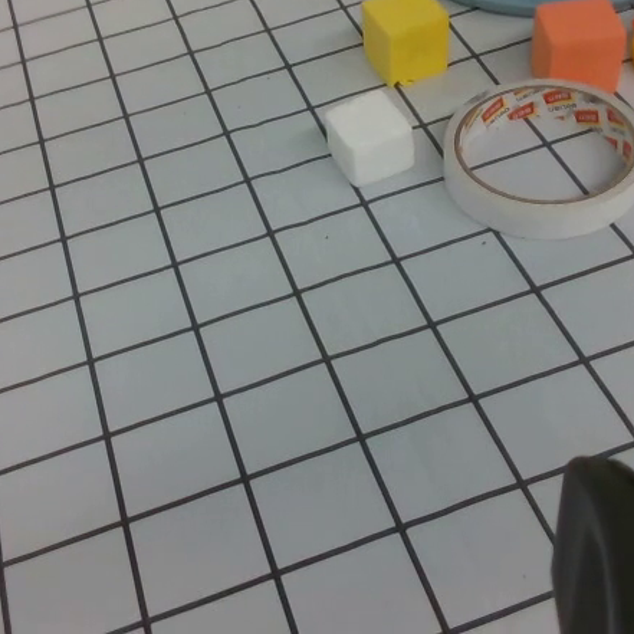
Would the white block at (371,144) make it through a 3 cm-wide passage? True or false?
False.
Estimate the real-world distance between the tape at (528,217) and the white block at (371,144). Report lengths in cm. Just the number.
8.0
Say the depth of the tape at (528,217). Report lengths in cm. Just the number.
38.8
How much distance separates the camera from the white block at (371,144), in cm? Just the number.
41.1
